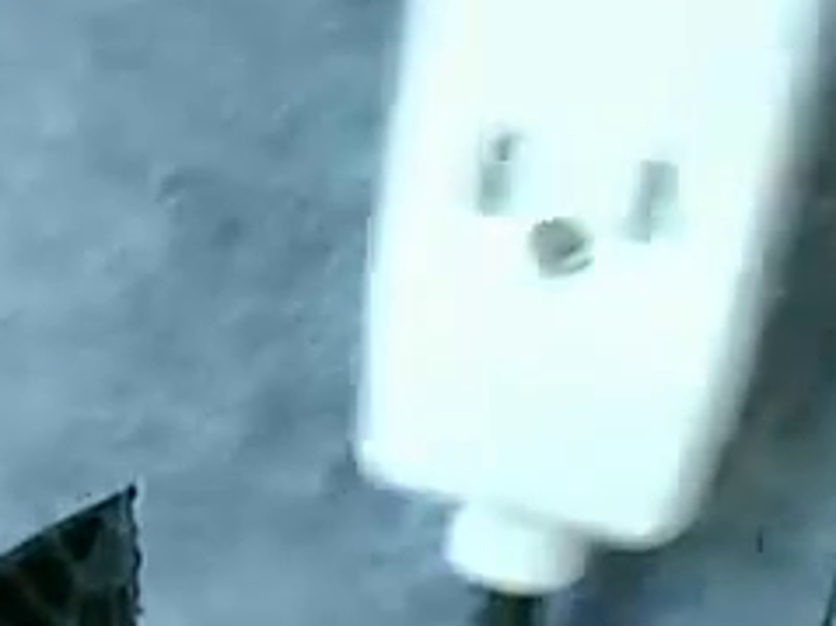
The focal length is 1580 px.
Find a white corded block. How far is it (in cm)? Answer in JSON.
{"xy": [617, 50], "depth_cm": 11.6}
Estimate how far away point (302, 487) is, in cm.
16.0
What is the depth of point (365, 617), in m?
0.16
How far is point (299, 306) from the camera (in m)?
0.16
